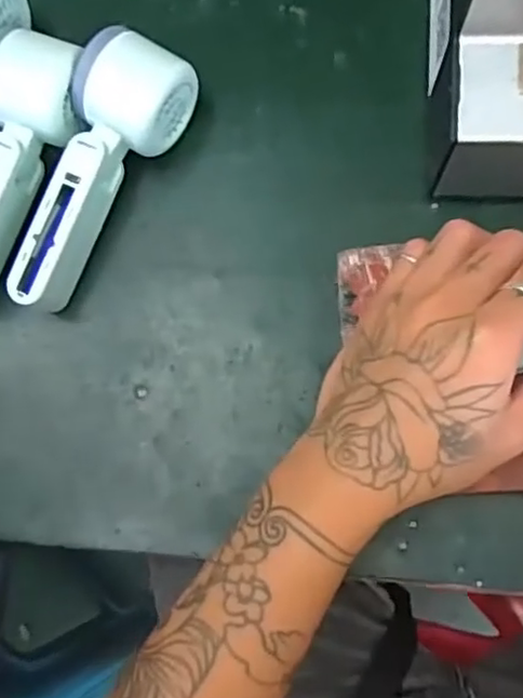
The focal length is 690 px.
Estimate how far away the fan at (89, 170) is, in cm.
40.1
